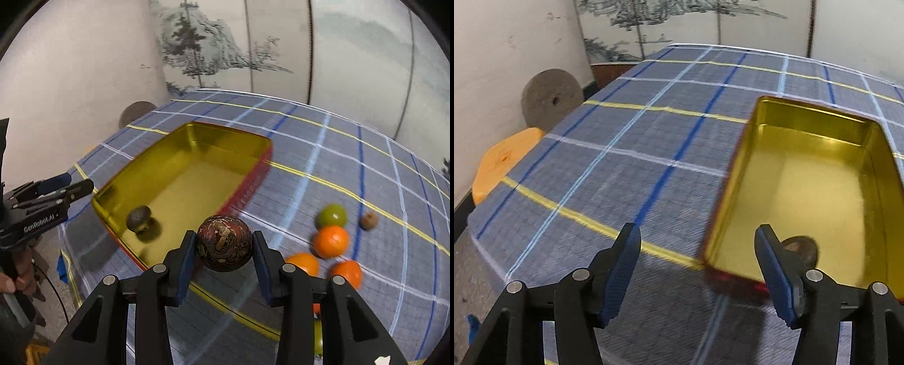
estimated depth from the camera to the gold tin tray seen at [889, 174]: 18.7 centimeters.
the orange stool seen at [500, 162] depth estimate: 62.0 centimeters.
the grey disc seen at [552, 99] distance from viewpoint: 134.4 centimeters.
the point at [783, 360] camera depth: 13.1 centimeters.
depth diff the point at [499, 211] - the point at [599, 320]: 20.2 centimeters.
